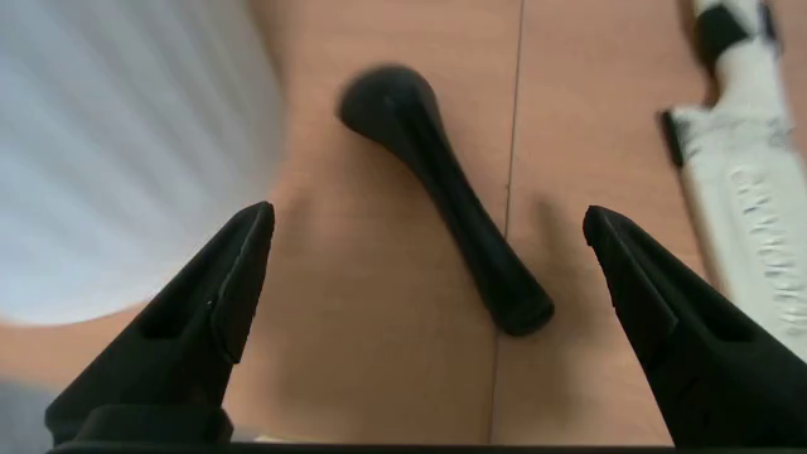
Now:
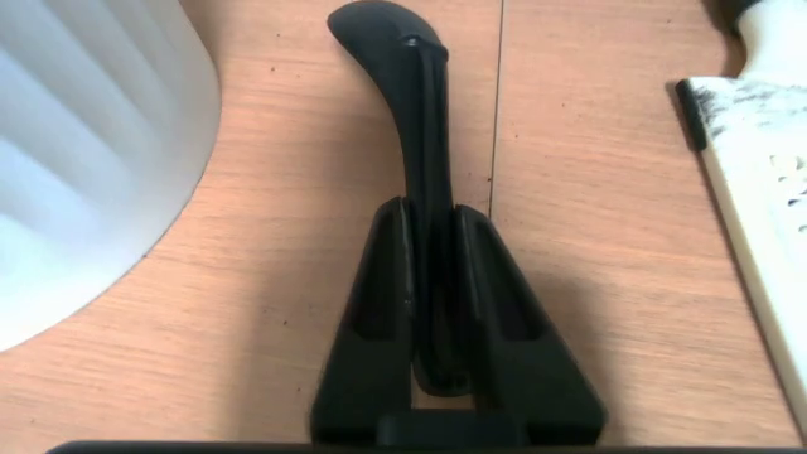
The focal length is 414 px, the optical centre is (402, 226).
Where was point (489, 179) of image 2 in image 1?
[507, 187]
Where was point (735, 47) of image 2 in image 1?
[711, 82]
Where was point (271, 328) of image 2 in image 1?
[332, 299]
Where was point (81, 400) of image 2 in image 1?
hidden
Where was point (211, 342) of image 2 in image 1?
[284, 308]
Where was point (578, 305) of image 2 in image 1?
[577, 288]
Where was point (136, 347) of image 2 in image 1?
hidden
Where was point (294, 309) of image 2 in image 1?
[350, 285]
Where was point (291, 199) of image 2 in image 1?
[346, 198]
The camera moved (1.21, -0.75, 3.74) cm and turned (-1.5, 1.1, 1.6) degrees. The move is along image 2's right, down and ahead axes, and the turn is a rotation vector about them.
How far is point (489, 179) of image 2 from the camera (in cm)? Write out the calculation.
Match in image 1: (507, 187)
Lens distortion: small
Without the rotation = (507, 187) rotated by (1.5, -1.1, -1.6) degrees = (498, 173)
Shift in x = 498 − 489 = 9 px, too small to triangulate
Depth by eye ≈ 16.4 cm
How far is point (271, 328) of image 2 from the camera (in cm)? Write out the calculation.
Match in image 1: (332, 299)
Lens distortion: small
Without the rotation = (332, 299) rotated by (1.5, -1.1, -1.6) degrees = (326, 290)
Shift in x = 326 − 271 = 55 px
Pixels from centre = 326 − 402 = -76 px
Depth = (focal length × move right − pixels from centre × move ahead) ÷ shift = (414 × 1.21 − (-76) × 3.74) ÷ 55 = (500.94 − (-284.24)) ÷ 55 = 785.18 ÷ 55 = 14.3 cm
